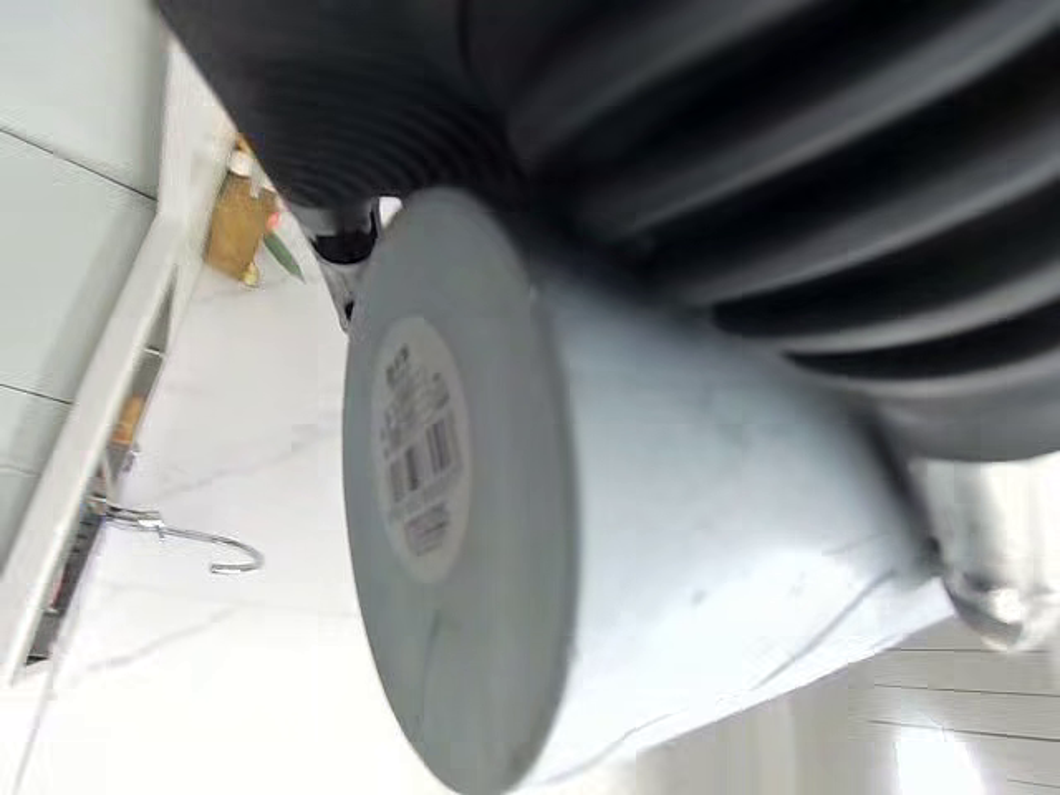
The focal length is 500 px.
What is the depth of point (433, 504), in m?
0.08
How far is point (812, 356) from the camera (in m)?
0.06
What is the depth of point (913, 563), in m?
0.08
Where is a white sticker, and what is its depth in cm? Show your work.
Location: (421, 434)
Edge pixels: (414, 317), (429, 581)
Apparent span = √((429 − 414)² + (581 − 317)²) = 264 px
Physical span ≈ 4.1 cm
Depth = focal length × physical span ÷ apparent span = 500 × 4.1 ÷ 264 = 7.8 cm
